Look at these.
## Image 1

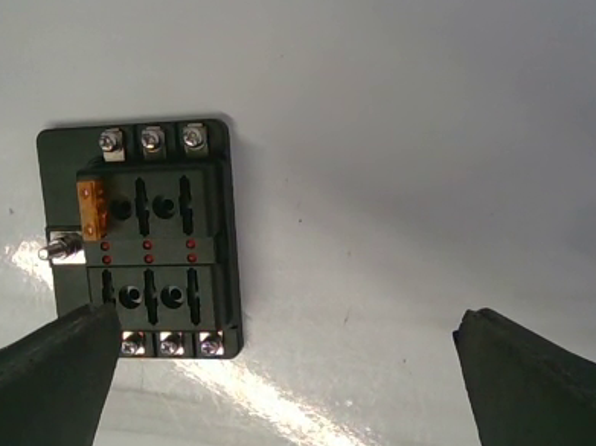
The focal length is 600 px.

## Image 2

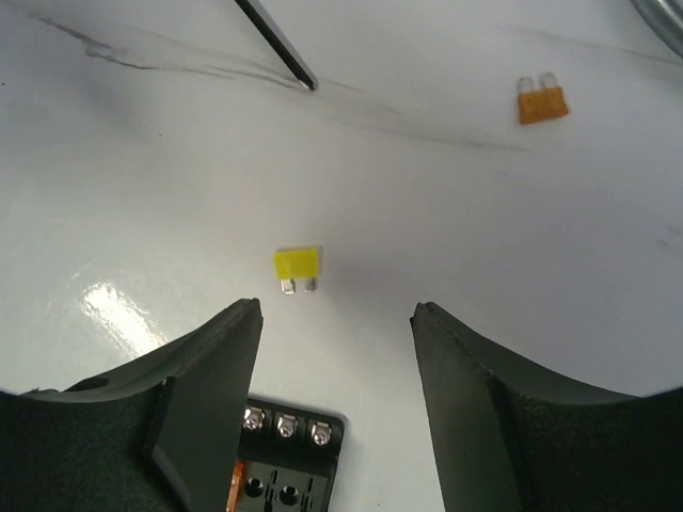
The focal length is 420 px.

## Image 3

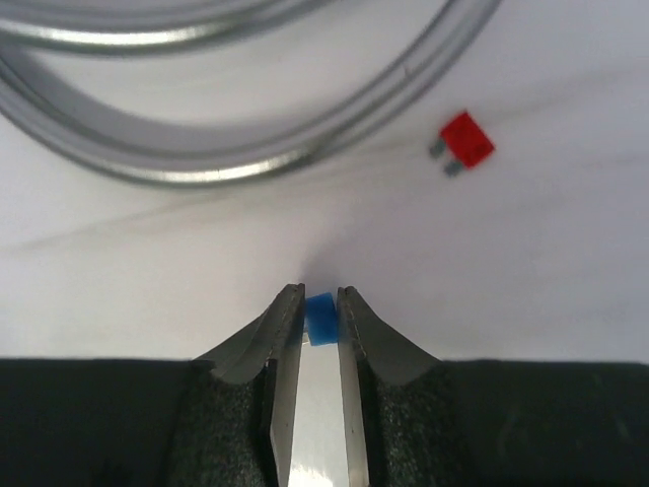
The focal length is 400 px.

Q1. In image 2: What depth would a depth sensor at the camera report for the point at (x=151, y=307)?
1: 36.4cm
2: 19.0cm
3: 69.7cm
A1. 2

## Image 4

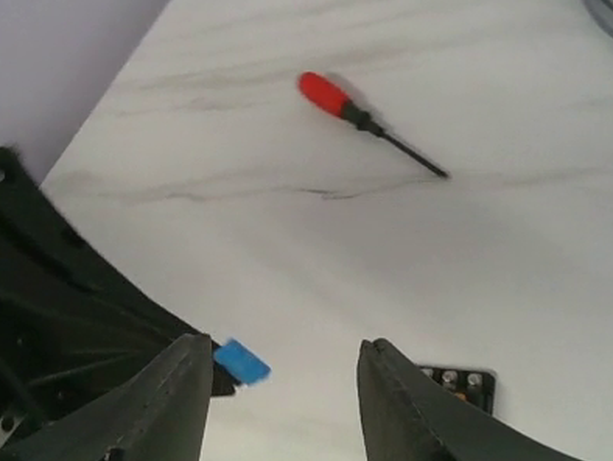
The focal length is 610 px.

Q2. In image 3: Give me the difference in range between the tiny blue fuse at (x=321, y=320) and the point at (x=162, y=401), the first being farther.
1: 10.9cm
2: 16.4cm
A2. 1

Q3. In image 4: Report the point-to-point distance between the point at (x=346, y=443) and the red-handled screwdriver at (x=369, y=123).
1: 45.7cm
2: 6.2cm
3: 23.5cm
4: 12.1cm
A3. 3

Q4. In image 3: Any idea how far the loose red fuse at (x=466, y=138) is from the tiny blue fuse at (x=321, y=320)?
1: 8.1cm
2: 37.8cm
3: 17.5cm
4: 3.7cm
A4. 1

